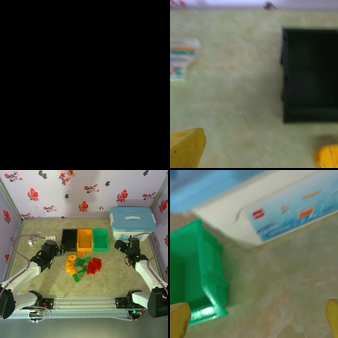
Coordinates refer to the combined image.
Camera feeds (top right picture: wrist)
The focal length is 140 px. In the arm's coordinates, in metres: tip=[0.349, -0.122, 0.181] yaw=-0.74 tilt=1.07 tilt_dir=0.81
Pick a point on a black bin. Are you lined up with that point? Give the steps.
Black bin: at (319, 75)
Going straight down, the gripper lands at: (269, 152)
Error right in the picture ≈ 0.111 m
Error up in the picture ≈ 0.158 m
Picture right, in the arm's axes = (cos(yaw), sin(yaw)) = (cos(-0.74), sin(-0.74)) = (0.738, -0.674)
Picture up, in the arm's axes = (-sin(yaw), cos(yaw)) = (0.674, 0.738)
Move = error right · picture right + error up · picture up = 0.111 · (0.738, -0.674) + 0.158 · (0.674, 0.738) = (0.188, 0.042) m
New position = tip + move = (0.349, -0.122) + (0.188, 0.042) = (0.537, -0.080) m
Length of the move = √(0.188² + 0.042²) = 0.193 m
Lined up (within 0.02 m)? 0.193 ≥ 0.02, so no
